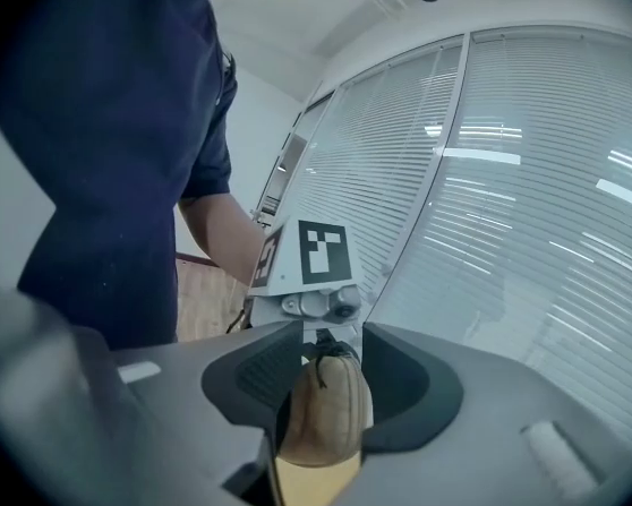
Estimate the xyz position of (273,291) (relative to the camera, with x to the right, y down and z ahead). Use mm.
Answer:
(-30, 27, 118)

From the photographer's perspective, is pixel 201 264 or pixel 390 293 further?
pixel 201 264

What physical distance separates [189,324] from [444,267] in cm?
224.3

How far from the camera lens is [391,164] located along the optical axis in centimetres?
58.4

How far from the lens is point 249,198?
223.9cm

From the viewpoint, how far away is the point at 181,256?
227.7 centimetres

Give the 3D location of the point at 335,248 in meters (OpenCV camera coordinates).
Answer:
(0.017, -0.004, 0.146)

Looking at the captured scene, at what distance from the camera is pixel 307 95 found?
184.4 centimetres

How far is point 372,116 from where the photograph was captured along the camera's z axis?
73.7 cm

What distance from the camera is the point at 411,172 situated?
501 millimetres

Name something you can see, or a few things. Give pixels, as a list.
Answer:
- case (325, 417)

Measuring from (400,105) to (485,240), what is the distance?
731mm

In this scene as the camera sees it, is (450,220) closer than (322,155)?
Yes

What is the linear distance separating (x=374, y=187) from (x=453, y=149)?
32.6 centimetres

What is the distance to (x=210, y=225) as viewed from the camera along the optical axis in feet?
0.95

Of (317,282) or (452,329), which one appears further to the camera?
(452,329)

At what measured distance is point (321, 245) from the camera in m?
0.14

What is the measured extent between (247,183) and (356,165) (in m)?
1.86
